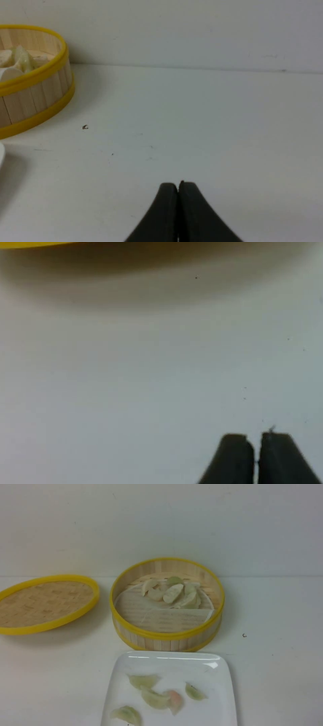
The spot at pixel <216, 395> sits 31.5cm from the camera.
The extra depth of the spot at pixel <142, 348> over the spot at pixel <239, 424> is 5.6cm.
Looking through the camera, the spot at pixel <81, 313> is about 38.8cm away.
The camera is separated from the spot at pixel <155, 306> by 38.0cm.
